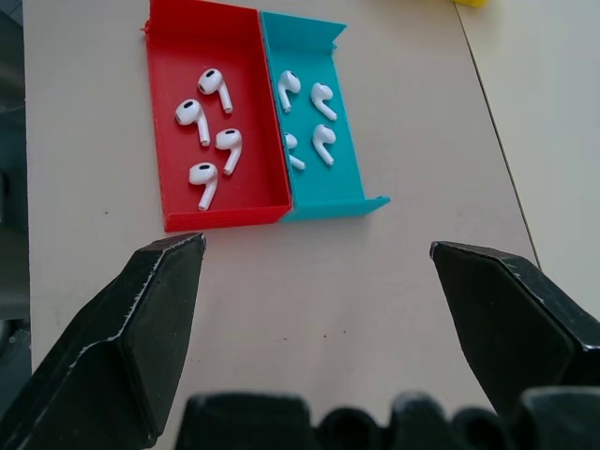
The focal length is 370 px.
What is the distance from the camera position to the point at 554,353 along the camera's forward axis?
6.1 centimetres

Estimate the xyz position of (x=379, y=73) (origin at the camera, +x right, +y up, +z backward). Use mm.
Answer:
(74, 136, -332)

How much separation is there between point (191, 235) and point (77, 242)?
14.2 cm

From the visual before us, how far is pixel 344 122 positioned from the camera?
0.975ft

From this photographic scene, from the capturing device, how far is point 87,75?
0.768 feet

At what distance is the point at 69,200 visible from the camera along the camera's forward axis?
21.0 centimetres

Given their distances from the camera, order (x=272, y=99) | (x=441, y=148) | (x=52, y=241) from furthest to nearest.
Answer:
(x=441, y=148)
(x=272, y=99)
(x=52, y=241)

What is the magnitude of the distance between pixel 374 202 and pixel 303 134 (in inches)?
2.93

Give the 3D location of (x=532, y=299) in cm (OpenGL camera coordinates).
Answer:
(4.2, -1.3, -6.6)

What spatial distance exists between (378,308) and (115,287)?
0.22 m

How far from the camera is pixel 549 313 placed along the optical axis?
63mm

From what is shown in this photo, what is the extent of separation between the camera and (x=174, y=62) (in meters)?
0.26

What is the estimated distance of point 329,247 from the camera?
0.854 feet

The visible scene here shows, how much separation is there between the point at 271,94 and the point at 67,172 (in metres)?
0.13

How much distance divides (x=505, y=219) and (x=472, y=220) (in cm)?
4.2

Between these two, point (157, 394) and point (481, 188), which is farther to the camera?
point (481, 188)

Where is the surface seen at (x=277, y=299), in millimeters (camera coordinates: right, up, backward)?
(-12, -48, -237)

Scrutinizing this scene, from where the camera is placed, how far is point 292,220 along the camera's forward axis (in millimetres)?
255

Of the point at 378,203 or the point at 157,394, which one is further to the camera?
the point at 378,203

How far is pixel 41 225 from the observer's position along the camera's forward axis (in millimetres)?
201

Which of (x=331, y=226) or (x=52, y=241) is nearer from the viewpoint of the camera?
(x=52, y=241)

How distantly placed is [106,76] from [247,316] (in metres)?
0.18

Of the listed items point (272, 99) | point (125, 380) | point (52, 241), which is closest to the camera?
point (125, 380)
